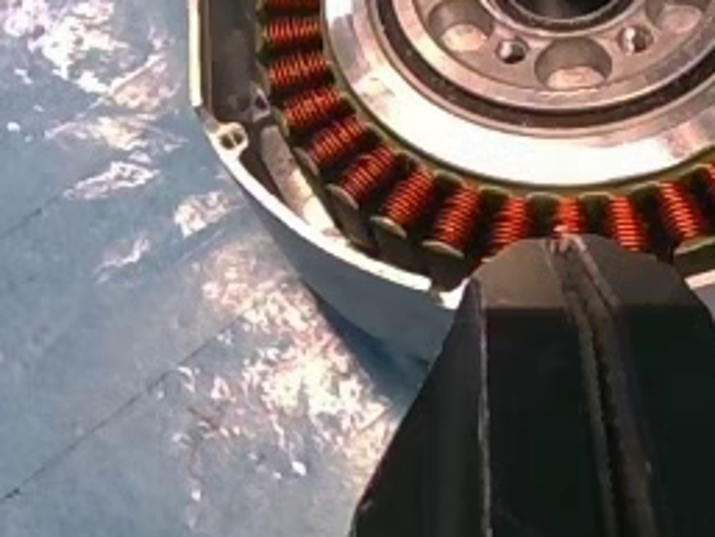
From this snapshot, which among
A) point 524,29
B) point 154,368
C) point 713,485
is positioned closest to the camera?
point 713,485

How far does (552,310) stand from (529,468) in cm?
1.7

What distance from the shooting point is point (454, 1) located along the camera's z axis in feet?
0.450

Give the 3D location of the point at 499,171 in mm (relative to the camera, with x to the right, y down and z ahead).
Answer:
(17, -11, 127)

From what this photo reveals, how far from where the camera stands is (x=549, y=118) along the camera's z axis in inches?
5.04

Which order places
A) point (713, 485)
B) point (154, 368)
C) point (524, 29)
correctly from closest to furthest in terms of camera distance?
point (713, 485)
point (524, 29)
point (154, 368)

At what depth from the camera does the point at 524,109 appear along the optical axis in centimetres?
12.8

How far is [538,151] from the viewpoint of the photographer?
126mm

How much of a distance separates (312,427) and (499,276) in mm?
66

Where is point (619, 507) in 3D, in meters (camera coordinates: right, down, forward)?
(0.016, 0.014, 0.066)

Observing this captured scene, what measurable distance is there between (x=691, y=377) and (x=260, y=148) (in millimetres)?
83

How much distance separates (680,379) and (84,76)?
0.132 meters

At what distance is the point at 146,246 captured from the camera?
0.539 ft

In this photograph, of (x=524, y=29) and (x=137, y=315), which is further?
(x=137, y=315)

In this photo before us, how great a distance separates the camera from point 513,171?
0.414 feet

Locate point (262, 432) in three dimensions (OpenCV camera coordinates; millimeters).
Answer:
(-12, 21, 149)

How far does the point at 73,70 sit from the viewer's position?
0.181 m

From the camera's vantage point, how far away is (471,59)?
5.20 inches

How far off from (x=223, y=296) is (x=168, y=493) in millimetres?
28

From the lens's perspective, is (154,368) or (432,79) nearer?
(432,79)

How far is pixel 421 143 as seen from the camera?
0.130 meters

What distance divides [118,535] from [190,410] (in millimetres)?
18
